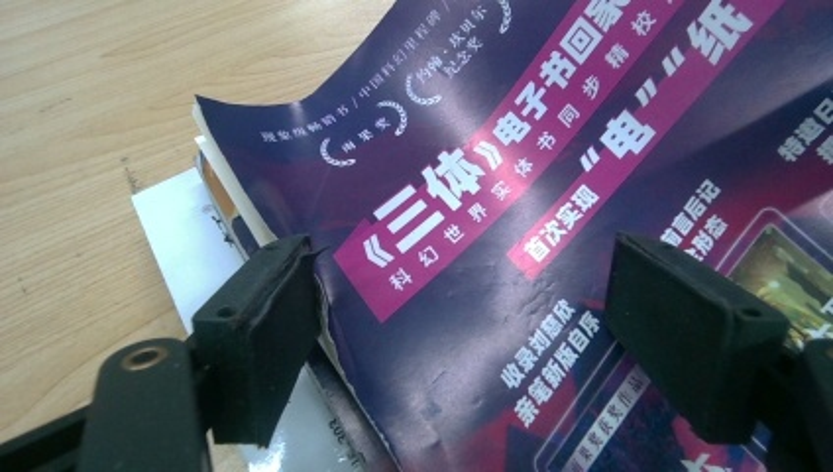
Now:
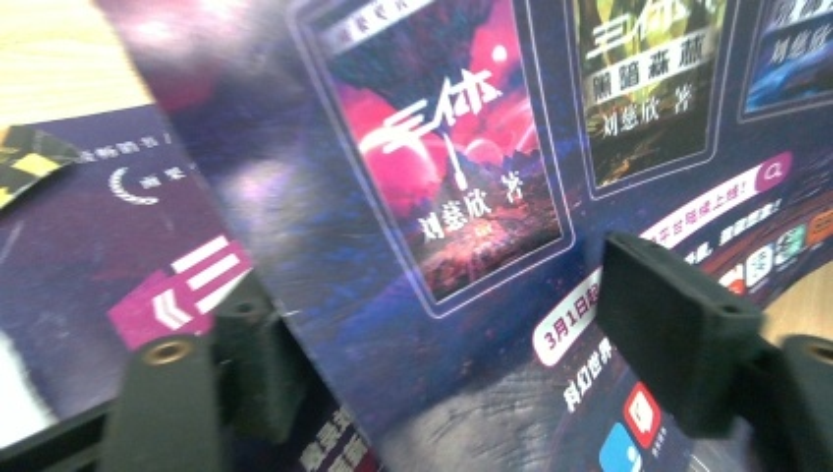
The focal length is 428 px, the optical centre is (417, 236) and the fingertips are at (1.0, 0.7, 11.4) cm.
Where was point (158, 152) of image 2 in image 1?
[350, 119]
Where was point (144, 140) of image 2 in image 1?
[339, 110]
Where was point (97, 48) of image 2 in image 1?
[293, 59]
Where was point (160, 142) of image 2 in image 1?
[350, 109]
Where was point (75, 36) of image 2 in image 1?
[275, 54]
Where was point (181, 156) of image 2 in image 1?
[369, 117]
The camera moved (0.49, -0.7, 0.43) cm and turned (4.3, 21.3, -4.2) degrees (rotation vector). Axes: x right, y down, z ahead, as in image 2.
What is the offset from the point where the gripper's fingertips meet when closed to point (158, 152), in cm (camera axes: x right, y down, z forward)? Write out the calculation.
In image 1: (350, 119)
Lens distortion: small, but the shift is too small to rely on once the turn is undone
Depth by eye ~ 11.9 cm
Right of the camera = (x - centre x) * depth / focal length = (158 - 417) * 11.9 / 428 = -7.2 cm
Down from the camera = (y - centre y) * depth / focal length = (152 - 236) * 11.9 / 428 = -2.3 cm
From the fingertips = (right, down, depth) - fingertips = (-7.2, -2.3, 11.9) - (1.0, 0.7, 11.4) = (-8.2, -3.0, 0.5) cm
Between the fingers? no
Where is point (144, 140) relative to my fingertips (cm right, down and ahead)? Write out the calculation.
In image 1: (339, 110)
Lens distortion: small, but the shift is too small to rely on once the turn is undone
Depth by eye ~ 11.9 cm
Right of the camera = (x - centre x) * depth / focal length = (144 - 417) * 11.9 / 428 = -7.6 cm
Down from the camera = (y - centre y) * depth / focal length = (140 - 236) * 11.9 / 428 = -2.7 cm
From the fingertips = (right, down, depth) - fingertips = (-7.6, -2.7, 11.9) - (1.0, 0.7, 11.4) = (-8.6, -3.4, 0.5) cm
Between the fingers? no
